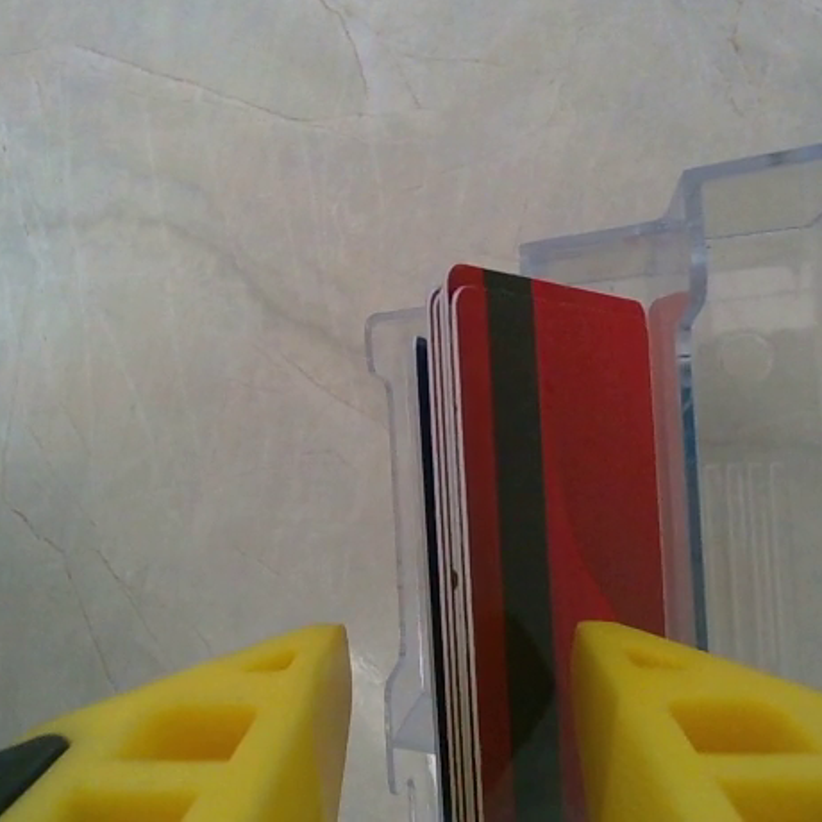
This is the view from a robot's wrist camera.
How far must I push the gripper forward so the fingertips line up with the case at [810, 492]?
0.065 m forward.
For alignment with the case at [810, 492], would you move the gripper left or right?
Easy: right.
